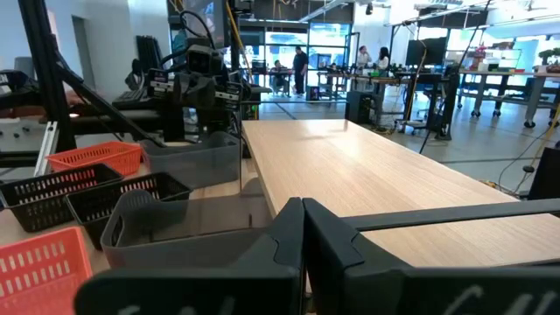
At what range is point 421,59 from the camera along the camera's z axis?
3.505 m

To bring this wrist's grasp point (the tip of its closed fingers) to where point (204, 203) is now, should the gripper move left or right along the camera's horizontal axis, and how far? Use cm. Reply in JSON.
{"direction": "left", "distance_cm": 12.7}

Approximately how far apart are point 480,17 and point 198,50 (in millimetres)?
5047

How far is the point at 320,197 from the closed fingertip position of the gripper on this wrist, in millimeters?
144

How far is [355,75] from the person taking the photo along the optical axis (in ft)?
13.632

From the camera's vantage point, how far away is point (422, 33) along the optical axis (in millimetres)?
4264

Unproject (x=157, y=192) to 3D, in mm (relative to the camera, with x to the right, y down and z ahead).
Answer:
(-219, 62, 515)

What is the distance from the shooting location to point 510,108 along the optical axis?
17.659 feet

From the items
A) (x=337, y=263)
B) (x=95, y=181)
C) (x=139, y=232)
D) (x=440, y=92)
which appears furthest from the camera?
(x=440, y=92)

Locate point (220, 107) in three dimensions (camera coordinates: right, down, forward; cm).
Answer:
(-12.2, -11.0, 60.2)

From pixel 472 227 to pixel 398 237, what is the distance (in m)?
0.069

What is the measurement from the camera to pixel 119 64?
4.009m

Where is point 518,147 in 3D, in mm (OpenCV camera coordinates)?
(3061, -149, 3561)

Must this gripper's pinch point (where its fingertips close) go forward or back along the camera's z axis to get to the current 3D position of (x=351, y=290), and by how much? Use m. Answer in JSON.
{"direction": "back", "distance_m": 0.052}

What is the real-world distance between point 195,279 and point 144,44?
4.653 m

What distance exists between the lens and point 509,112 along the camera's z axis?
5.309 m

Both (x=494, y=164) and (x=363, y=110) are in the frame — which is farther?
(x=363, y=110)

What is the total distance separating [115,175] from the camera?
534mm

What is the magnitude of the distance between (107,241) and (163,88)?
351 mm

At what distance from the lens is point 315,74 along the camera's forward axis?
4.466 metres

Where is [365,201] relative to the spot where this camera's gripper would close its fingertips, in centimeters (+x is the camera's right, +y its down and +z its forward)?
(6.5, 1.8, 13.5)

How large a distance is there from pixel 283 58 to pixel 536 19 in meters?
3.439

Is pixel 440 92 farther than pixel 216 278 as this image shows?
Yes

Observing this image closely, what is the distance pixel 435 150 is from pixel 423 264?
3739 millimetres

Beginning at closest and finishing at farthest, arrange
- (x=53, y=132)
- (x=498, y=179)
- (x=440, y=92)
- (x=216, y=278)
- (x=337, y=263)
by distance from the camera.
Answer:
1. (x=216, y=278)
2. (x=337, y=263)
3. (x=53, y=132)
4. (x=498, y=179)
5. (x=440, y=92)

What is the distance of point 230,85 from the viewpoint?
57.6 cm

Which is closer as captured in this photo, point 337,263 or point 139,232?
point 337,263
